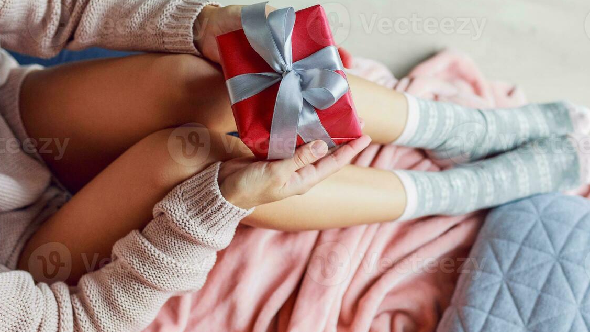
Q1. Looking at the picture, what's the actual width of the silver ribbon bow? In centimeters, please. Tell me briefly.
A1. 12.6 centimetres or so.

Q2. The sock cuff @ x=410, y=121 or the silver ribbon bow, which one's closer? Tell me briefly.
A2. the silver ribbon bow

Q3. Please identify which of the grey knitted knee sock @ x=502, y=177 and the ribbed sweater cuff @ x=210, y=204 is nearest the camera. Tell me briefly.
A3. That's the ribbed sweater cuff.

